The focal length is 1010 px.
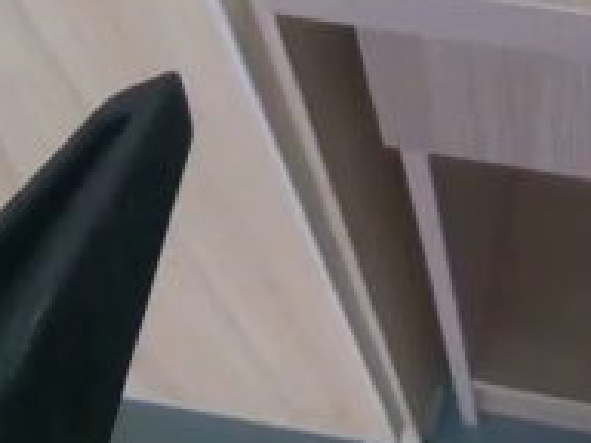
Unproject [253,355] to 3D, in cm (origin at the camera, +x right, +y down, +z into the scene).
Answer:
(-2.5, 8.6, 67.2)

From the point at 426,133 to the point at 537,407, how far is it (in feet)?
1.49

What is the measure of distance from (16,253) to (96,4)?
0.27 meters

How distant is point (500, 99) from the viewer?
1.251 feet

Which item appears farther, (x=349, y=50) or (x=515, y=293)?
(x=515, y=293)

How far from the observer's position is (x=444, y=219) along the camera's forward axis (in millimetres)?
540

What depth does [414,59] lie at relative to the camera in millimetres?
376

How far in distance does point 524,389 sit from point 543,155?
0.40m

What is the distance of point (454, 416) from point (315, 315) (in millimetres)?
357

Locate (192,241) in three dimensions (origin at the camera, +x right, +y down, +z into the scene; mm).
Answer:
(-51, 9, 526)

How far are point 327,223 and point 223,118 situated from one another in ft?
0.35

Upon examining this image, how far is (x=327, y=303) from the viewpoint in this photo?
55.5 centimetres

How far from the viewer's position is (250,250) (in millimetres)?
515

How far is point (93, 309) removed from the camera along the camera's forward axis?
10.5 cm

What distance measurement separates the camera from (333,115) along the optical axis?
17.19 inches

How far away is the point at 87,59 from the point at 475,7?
15.7 centimetres

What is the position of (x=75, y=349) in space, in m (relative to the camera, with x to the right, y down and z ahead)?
(-0.020, 0.012, 0.100)

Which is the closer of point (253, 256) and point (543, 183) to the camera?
point (253, 256)

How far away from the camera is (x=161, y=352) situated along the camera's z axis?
2.337ft

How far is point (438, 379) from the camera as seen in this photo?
82.0 cm

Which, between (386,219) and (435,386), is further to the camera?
(435,386)
